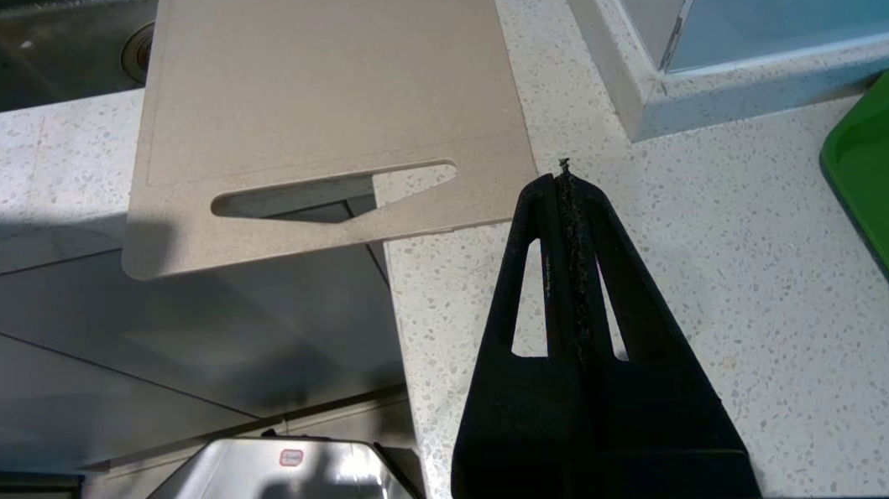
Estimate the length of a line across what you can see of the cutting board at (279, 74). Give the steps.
True span ≈ 25.6 cm
Endpoints: (145, 96), (504, 40)
Span in pixels = √((504 − 145)² + (96 − 40)²) = 363 px
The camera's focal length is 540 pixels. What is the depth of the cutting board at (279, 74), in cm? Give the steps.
Distance = focal length × true span ÷ span in pixels = 540 × 25.6 ÷ 363 = 38.1 cm
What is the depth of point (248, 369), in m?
0.73
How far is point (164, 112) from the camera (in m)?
0.37
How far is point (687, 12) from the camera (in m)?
0.29
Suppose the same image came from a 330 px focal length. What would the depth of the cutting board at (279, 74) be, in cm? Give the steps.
Distance = focal length × true span ÷ span in pixels = 330 × 25.6 ÷ 363 = 23.3 cm
